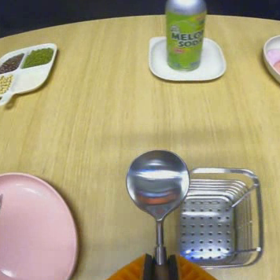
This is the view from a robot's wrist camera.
what's the real distance point column 204, row 142 to the pink plate near column 29, row 246
Use cm. A rough figure will do.
30
depth of the pink plate near column 29, row 246
Use cm. A rough figure will do.
30
How far back is point column 197, row 110 relative to point column 177, row 237, as seen by the camera? Use cm. A rough figure will do.
11
In this photo, does point column 158, row 91 lie less than 70cm from the point the shot was taken from? True or false?
True
Give me the depth of point column 78, row 100. Use cm. A rough figure will do.
44
Depth estimate for point column 2, row 263, please. Use cm. A rough figure will do.
28
